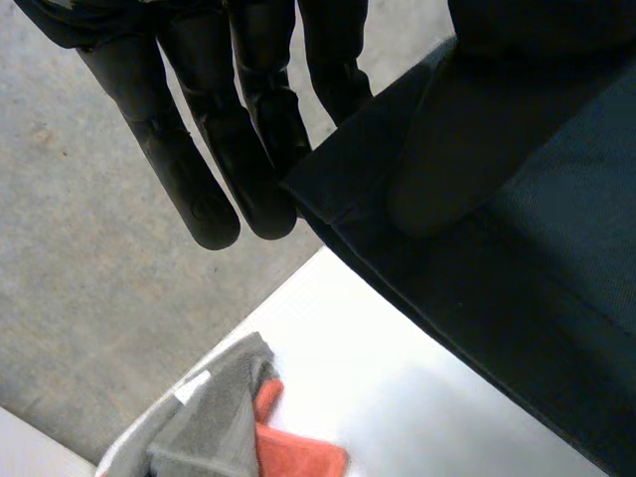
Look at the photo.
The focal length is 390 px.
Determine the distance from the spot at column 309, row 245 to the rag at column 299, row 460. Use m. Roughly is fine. Approximately 0.41 m.
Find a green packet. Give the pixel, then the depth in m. I'd need a view that shows the green packet, and this one doesn't.
